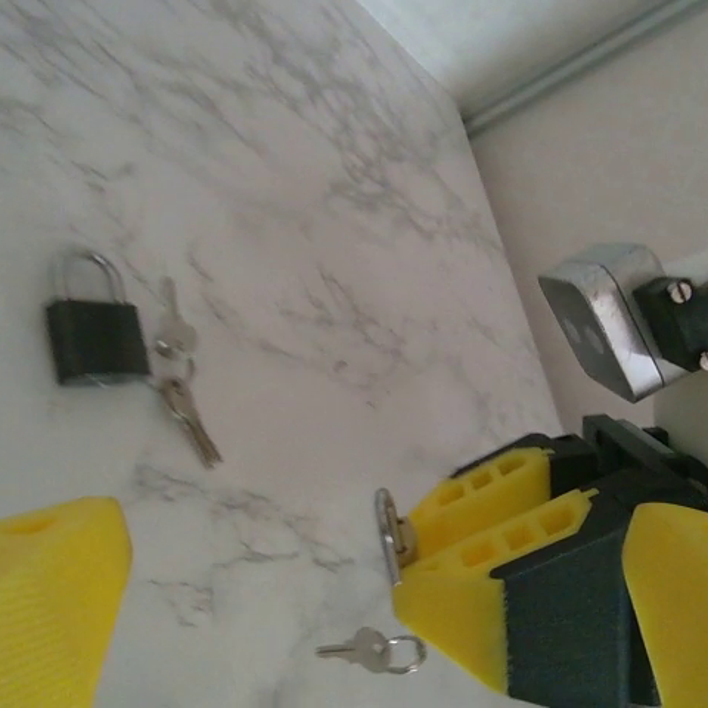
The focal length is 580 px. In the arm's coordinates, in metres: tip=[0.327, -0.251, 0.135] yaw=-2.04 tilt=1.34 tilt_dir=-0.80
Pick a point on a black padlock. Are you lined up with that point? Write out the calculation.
Black padlock: at (98, 339)
Spot straight below the gripper: (1, 620)
Error right in the picture ≈ -0.009 m, after correcting for the viewing angle (in raw pixels, the point is right of the landing spot)
Error up in the picture ≈ 0.084 m
Picture right, in the arm's axes = (cos(yaw), sin(yaw)) = (cos(-2.04), sin(-2.04)) = (-0.452, -0.892)
Picture up, in the arm's axes = (-sin(yaw), cos(yaw)) = (0.892, -0.452)
Move = error right * picture right + error up * picture up = -0.009 * (-0.452, -0.892) + 0.084 * (0.892, -0.452) = (0.079, -0.030) m
Target = tip + move = (0.327, -0.251) + (0.079, -0.030) = (0.406, -0.281) m
Distance to move = sqrt(0.079^2 + (-0.030)^2) = 0.085 m
Lined up (within 0.02 m)? 0.085 >= 0.02, so no
